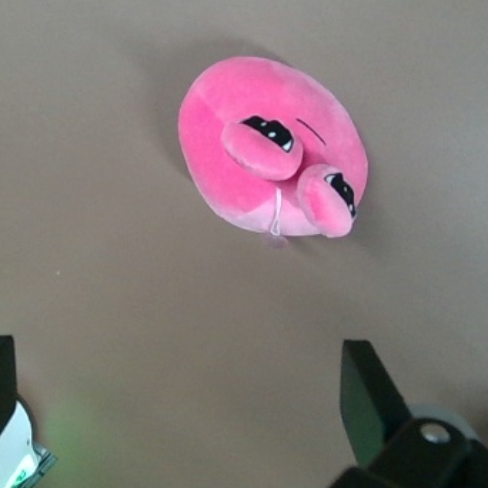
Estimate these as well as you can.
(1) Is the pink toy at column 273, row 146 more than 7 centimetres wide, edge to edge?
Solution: Yes.
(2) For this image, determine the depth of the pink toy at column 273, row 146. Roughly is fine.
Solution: Roughly 16 inches.
